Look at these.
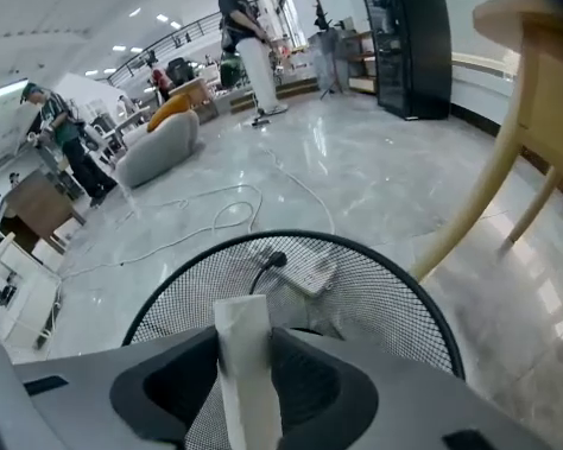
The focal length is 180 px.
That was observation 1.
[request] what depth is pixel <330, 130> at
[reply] roughly 41.6 inches
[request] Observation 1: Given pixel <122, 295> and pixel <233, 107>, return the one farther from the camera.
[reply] pixel <233, 107>
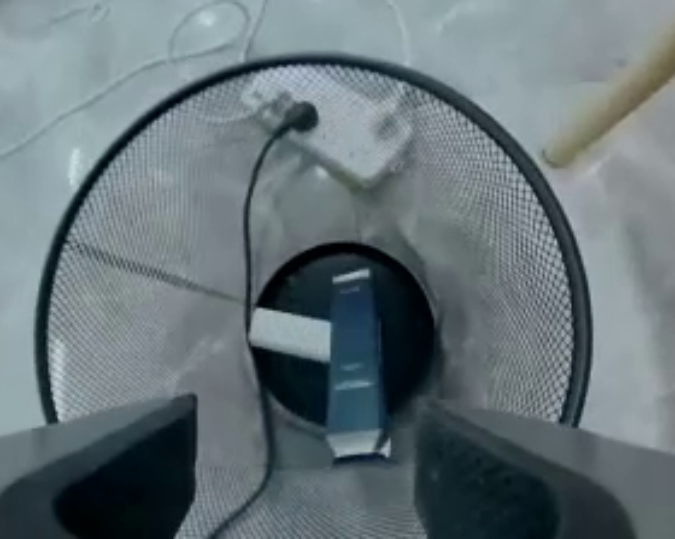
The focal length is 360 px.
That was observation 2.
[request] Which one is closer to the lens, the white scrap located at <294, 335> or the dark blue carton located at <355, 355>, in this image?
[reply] the dark blue carton
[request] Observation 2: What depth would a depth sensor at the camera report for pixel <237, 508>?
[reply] roughly 14.2 inches
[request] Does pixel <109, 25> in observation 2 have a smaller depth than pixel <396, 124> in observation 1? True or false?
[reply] true
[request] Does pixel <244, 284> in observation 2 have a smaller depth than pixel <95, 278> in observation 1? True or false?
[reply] true
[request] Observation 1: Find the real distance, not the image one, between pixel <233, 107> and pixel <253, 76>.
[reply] roughly 47.8 inches
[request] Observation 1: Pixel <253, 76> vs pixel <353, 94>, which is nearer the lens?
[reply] pixel <253, 76>
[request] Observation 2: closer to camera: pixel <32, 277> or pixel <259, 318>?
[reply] pixel <259, 318>
